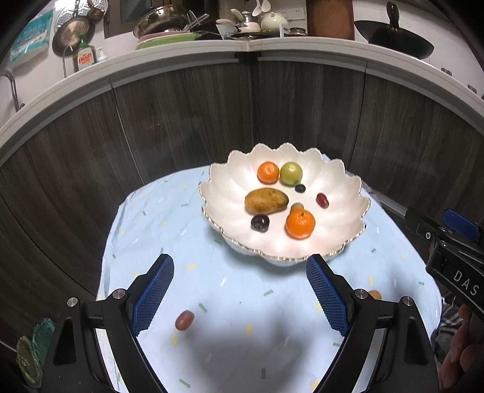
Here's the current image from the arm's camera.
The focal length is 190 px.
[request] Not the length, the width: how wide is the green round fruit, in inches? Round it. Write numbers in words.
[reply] two inches
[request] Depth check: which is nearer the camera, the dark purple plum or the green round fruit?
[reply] the dark purple plum
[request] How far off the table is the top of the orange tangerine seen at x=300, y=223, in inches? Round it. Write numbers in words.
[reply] two inches
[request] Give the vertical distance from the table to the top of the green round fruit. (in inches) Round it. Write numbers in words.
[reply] two inches
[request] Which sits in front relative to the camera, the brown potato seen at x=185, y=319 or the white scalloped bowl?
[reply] the brown potato
